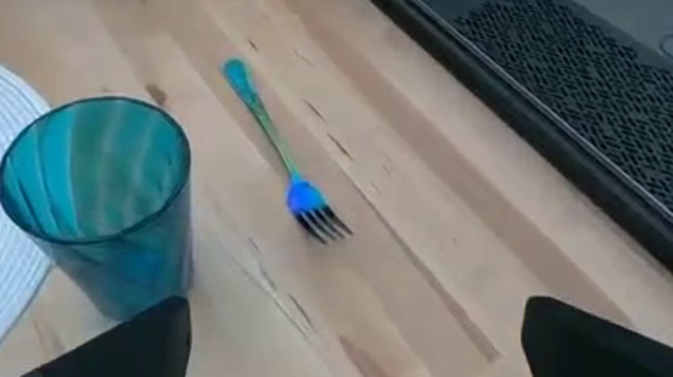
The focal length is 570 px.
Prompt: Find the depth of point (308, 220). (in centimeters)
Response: 37.7 centimeters

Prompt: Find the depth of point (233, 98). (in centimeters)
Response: 45.3 centimeters

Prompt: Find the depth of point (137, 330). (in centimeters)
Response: 8.3 centimeters

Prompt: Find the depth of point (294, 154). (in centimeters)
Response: 42.3 centimeters

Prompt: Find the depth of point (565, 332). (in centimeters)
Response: 9.2 centimeters

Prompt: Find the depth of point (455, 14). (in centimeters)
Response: 78.8 centimeters

